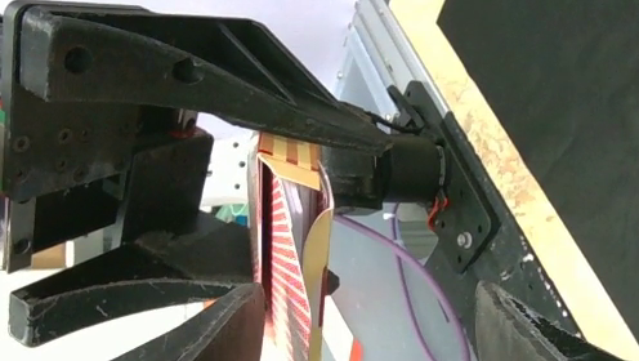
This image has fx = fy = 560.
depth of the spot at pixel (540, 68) About 40.3 cm
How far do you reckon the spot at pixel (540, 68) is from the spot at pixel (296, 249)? About 31.0 cm
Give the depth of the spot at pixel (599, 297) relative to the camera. About 34.1 cm
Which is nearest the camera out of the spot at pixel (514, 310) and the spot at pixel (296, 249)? The spot at pixel (514, 310)
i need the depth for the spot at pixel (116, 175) About 22.3 cm
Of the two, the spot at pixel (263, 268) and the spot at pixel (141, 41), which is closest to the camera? The spot at pixel (141, 41)
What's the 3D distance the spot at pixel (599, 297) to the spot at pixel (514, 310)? About 27.2 cm
